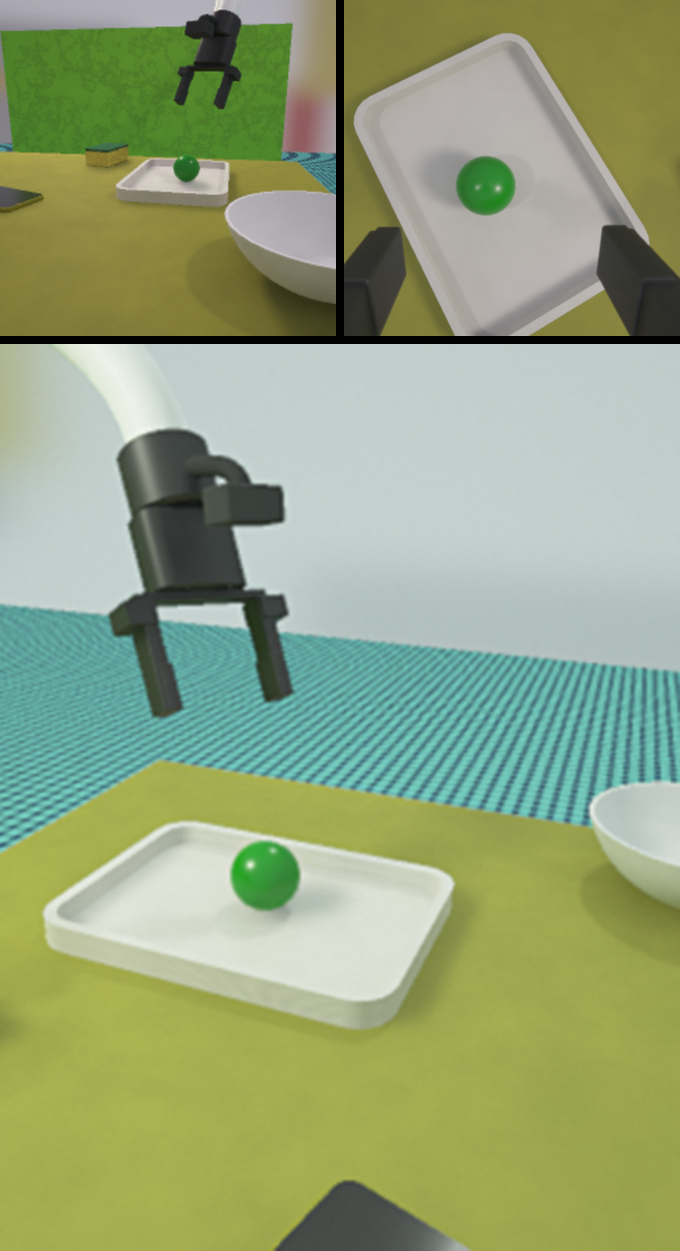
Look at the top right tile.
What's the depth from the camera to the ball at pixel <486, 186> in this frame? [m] 0.209
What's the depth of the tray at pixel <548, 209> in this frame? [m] 0.263
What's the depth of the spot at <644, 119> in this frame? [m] 0.292
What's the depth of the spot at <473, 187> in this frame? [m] 0.210
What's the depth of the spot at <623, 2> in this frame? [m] 0.313
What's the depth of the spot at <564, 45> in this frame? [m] 0.297
